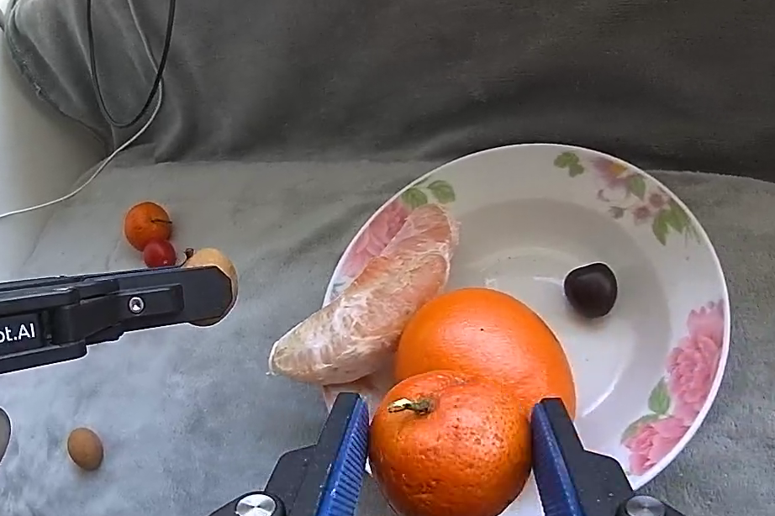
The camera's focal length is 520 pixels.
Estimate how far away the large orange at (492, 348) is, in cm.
18.7
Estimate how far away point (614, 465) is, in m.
0.092
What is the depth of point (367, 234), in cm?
25.4
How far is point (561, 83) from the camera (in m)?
0.261
